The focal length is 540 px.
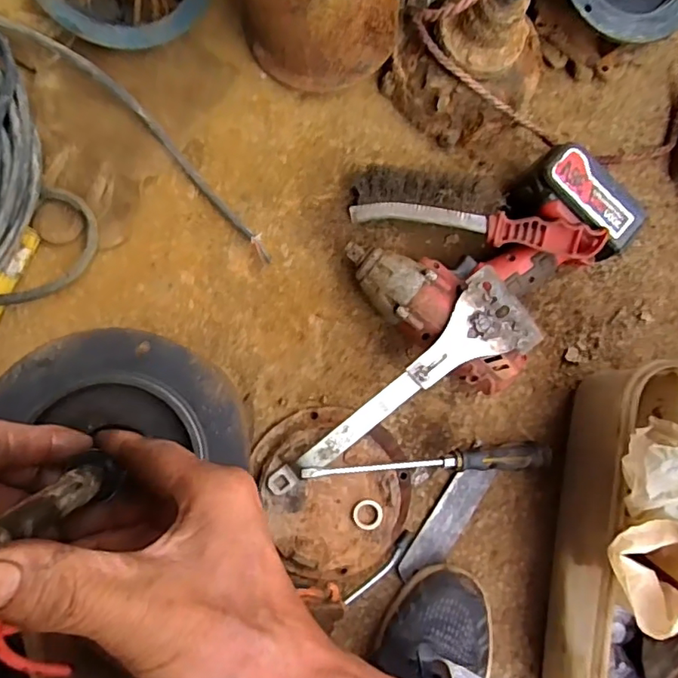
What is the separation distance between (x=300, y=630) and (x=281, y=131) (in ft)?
1.448

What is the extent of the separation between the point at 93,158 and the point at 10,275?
122 millimetres

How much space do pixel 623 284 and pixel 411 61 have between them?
30.8 cm

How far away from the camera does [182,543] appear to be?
202mm

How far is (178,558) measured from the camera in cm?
19.6

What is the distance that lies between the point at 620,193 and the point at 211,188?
1.207 ft

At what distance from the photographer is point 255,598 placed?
0.653 feet

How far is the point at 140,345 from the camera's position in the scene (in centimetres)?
30.5

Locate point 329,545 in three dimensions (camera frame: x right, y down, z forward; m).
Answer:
(-0.008, 0.180, 0.475)

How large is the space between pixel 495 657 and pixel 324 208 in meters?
0.459

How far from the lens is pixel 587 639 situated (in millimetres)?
445

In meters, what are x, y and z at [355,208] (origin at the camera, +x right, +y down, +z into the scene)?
(0.016, -0.123, 0.516)

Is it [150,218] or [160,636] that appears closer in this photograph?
[160,636]

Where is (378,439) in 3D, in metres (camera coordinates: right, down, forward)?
(0.037, 0.094, 0.506)

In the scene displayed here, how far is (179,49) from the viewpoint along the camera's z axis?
49.9 cm

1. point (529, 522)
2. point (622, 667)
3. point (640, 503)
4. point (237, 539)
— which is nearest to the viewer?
point (237, 539)

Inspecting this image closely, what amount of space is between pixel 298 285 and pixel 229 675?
1.214ft

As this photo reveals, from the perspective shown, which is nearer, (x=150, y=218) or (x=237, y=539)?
(x=237, y=539)

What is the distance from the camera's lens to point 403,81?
0.509 metres

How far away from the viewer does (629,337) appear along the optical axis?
1.830 ft

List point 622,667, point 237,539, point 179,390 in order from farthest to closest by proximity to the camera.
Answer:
point 622,667 → point 179,390 → point 237,539

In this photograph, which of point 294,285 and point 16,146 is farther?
point 294,285

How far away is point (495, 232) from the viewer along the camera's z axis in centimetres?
48.9
